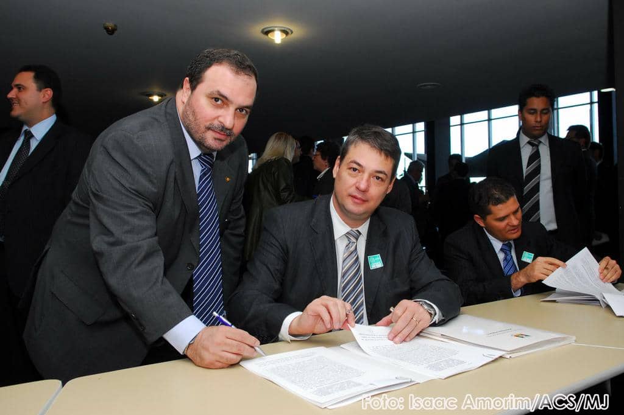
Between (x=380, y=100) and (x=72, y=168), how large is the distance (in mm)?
6634

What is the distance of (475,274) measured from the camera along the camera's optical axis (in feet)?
8.63

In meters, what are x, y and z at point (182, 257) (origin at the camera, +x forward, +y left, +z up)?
(1.63, 0.41, -0.16)

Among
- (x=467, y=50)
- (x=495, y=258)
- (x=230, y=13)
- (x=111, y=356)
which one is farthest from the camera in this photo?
(x=467, y=50)

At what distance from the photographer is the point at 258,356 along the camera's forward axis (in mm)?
1413

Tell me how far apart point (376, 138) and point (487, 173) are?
5.95 ft

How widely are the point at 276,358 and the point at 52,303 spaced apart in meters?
0.74

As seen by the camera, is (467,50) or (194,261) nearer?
(194,261)

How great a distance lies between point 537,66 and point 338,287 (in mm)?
5888

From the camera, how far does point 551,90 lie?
3406mm

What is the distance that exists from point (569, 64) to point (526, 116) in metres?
4.02

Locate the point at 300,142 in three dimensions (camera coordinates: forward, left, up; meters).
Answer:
(5.91, 0.14, 0.75)

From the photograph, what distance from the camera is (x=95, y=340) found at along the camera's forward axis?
1571 millimetres

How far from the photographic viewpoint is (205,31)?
17.5 feet

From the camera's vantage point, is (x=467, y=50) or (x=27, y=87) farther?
(x=467, y=50)

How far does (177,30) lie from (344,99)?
386 cm

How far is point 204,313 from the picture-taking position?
1.79 meters

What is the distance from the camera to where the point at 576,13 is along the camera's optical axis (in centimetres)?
487

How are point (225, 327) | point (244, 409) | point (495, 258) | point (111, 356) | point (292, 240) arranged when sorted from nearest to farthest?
point (244, 409), point (225, 327), point (111, 356), point (292, 240), point (495, 258)

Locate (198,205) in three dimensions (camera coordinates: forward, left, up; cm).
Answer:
(169, 37, 1)

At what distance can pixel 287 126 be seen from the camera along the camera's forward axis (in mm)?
11305

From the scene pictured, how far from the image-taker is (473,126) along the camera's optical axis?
12922 millimetres

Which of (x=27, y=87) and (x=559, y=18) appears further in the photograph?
(x=559, y=18)
